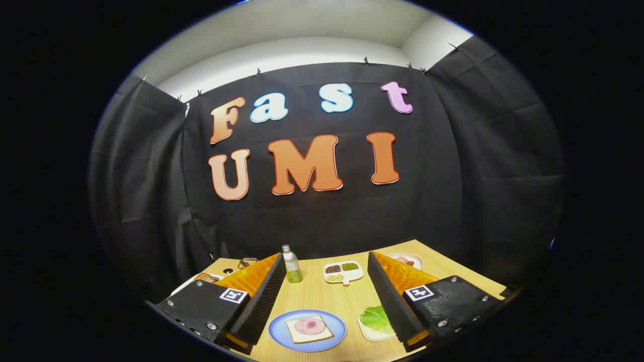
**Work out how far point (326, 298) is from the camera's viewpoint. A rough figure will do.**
About 17 in.

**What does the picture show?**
It shows a robot gripper over a wooden table with food and a bottle, in front of a black curtain with large letters on it.

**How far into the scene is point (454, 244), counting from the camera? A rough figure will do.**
About 32 in.

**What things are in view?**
In view are two gripper jaws, a wooden table, a bottle, a white divided dish, plates of food, black curtains and large colourful letters.

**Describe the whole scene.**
A fisheye view looks past two black and orange gripper jaws at a light wooden table holding a bottle, a divided dish and plates of food. Behind the table hang black curtains with colourful letters spelling "Fast UMI". A white wall and ceiling show above the curtains.

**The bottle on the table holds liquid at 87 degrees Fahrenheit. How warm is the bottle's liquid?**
The liquid in the bottle is at 87 degrees Fahrenheit.

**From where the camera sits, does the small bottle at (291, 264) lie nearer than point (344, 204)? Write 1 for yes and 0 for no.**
1

